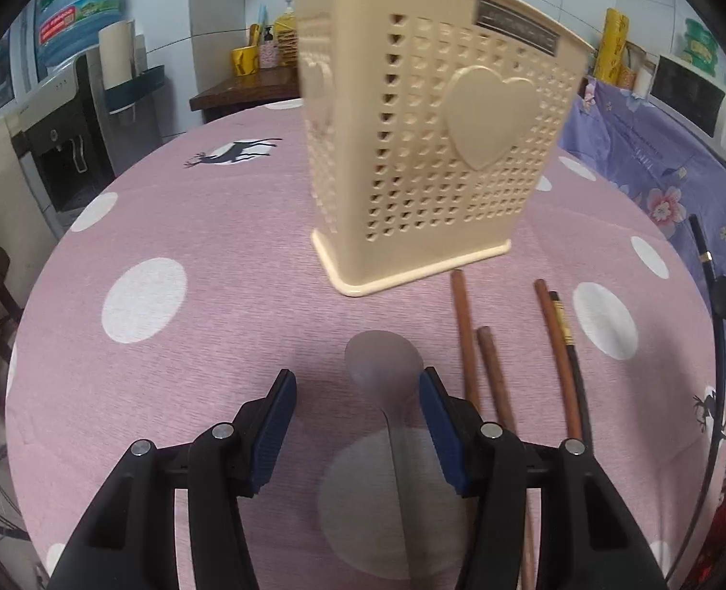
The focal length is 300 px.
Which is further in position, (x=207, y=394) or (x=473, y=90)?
(x=207, y=394)

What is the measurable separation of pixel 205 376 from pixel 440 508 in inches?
4.78

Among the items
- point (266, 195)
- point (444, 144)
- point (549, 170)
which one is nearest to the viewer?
point (444, 144)

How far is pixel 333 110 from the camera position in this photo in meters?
0.09

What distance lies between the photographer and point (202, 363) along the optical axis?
12.8cm

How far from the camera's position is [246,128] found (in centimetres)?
32.6

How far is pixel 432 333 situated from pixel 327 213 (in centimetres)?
8.0

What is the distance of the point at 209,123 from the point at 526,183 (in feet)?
1.43

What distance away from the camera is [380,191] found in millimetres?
113

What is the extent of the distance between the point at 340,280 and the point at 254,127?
11.86 inches

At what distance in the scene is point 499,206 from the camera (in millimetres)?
152

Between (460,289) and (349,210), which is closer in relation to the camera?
(349,210)

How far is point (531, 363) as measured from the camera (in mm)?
137

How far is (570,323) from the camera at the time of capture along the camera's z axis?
6.12 inches

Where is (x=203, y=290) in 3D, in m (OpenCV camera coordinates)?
(-0.094, -0.003, 0.156)

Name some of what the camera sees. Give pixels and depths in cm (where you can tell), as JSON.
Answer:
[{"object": "pink dotted tablecloth", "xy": [204, 227], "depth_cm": 19.3}, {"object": "cream perforated utensil holder", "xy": [434, 135], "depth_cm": 9.9}, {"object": "water dispenser", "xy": [64, 135]}, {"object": "metal spoon", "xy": [384, 361], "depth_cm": 13.6}]

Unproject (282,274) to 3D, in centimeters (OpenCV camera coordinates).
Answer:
(-4.6, -1.2, 16.7)

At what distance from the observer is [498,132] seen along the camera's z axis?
106mm
